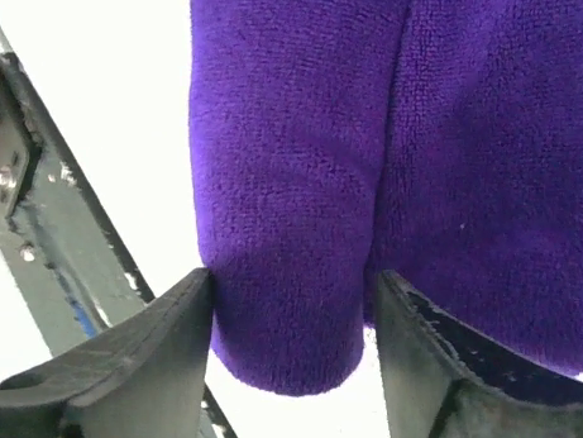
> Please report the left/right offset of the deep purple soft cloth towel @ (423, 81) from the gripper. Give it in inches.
Right by 1.3 in
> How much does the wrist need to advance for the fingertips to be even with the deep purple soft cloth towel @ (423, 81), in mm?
Approximately 36 mm
